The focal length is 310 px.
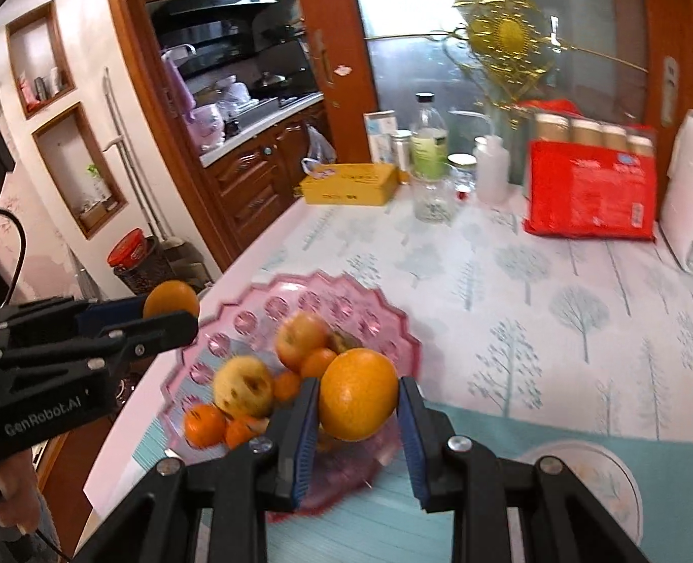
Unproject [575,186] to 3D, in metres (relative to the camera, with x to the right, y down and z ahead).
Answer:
(0.351, -0.156, 0.369)

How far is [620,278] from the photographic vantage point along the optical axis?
340 mm

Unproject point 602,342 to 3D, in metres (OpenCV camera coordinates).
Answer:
(0.316, 0.069, 0.282)

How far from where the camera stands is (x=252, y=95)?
5.344ft

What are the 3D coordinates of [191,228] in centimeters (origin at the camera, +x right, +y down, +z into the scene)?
(-69.5, -24.6, 125.9)

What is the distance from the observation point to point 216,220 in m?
1.22

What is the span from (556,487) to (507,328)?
317mm

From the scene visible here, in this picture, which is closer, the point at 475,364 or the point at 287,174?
the point at 475,364

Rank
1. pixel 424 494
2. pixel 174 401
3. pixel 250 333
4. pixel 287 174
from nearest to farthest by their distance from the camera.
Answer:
pixel 424 494
pixel 174 401
pixel 250 333
pixel 287 174

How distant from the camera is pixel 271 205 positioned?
1.62m

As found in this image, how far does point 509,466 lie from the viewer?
66 mm

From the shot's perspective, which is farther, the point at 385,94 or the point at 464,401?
the point at 385,94

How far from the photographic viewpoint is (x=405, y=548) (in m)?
0.19

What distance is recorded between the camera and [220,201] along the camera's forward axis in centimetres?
127.9

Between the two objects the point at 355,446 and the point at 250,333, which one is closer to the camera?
the point at 355,446

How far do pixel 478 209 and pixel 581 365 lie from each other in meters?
0.34

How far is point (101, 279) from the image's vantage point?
1165 millimetres

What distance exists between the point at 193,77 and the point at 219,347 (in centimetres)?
189.0

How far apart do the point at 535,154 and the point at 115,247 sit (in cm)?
150.2

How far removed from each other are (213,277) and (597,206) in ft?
5.03

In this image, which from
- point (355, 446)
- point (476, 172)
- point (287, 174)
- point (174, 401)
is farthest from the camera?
point (287, 174)

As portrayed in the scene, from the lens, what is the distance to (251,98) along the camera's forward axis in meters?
1.61

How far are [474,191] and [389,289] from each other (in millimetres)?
314
